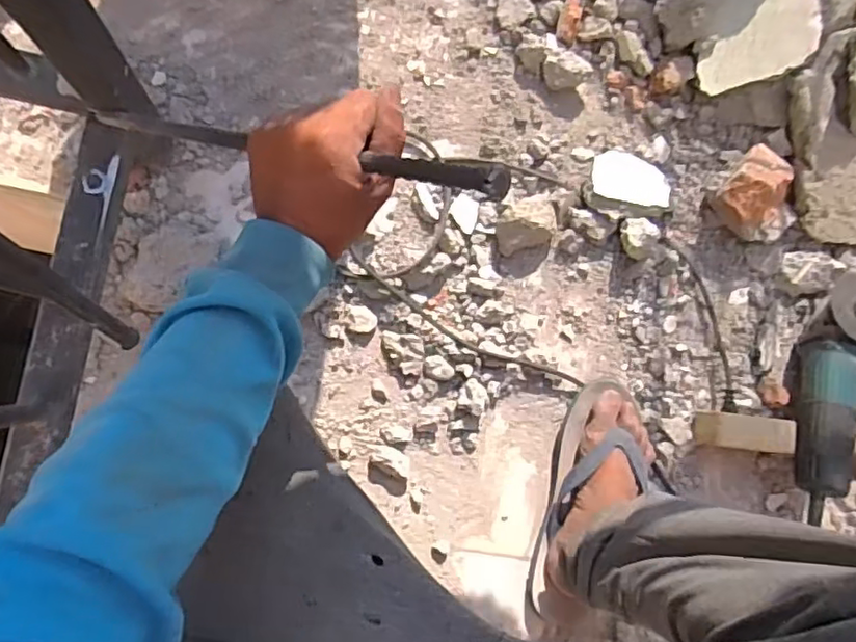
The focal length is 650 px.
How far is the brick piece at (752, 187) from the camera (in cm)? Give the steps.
Endpoints: (786, 160), (732, 232)
Real size ≈ 11.1 cm
Size in the image = √((786 - 732)² + (232 - 160)²) = 90 px
Depth = focal length · real size / size in the image = 650 · 11.1 / 90 = 80.2 cm
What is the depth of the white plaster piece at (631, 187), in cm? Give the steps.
Endpoints: (582, 188), (671, 188)
Real size ≈ 10.9 cm
Size in the image = 671 - 582 = 89 px
Depth = focal length · real size / size in the image = 650 · 10.9 / 89 = 79.6 cm
